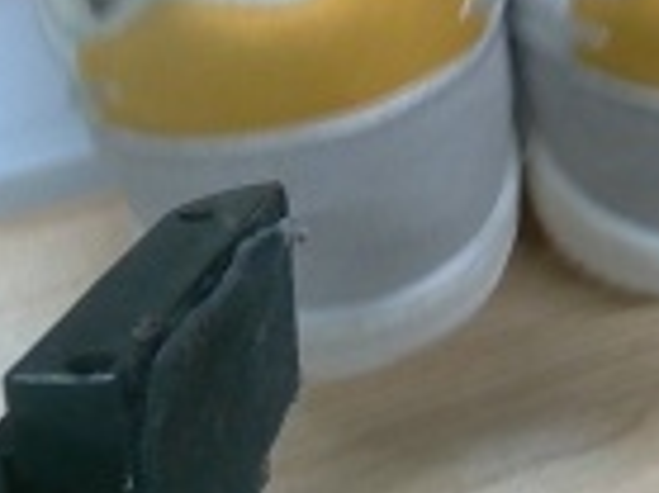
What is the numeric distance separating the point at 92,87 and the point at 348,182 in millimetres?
28

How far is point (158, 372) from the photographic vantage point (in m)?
0.072

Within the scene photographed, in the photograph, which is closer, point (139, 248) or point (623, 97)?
point (139, 248)

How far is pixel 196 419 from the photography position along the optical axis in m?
0.078

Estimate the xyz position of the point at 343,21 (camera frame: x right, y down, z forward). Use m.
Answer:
(0.002, -0.025, 0.113)

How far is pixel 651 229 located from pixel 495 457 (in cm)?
5.2

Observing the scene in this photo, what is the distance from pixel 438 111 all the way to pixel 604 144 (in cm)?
3.2

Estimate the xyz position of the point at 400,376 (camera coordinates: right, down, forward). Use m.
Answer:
(0.013, 0.023, 0.182)

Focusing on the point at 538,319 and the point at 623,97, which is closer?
the point at 623,97

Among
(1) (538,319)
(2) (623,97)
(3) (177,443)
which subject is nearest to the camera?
(3) (177,443)

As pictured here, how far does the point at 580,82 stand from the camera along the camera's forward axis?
13.2 centimetres

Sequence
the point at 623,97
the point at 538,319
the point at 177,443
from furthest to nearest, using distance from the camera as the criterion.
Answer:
the point at 538,319
the point at 623,97
the point at 177,443

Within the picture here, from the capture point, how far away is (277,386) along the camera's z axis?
0.301 feet

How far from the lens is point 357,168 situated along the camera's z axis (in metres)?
0.112

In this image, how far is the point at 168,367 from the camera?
7.3cm

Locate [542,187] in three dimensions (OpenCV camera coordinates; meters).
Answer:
(0.032, -0.009, 0.153)

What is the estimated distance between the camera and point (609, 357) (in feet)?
0.583

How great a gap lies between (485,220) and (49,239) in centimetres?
9.3

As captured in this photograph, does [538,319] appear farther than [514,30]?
Yes

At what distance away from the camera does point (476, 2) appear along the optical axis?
0.126m

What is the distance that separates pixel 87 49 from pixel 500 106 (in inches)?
2.08

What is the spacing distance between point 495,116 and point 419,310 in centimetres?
2.9

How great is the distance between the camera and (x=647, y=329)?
0.179 m
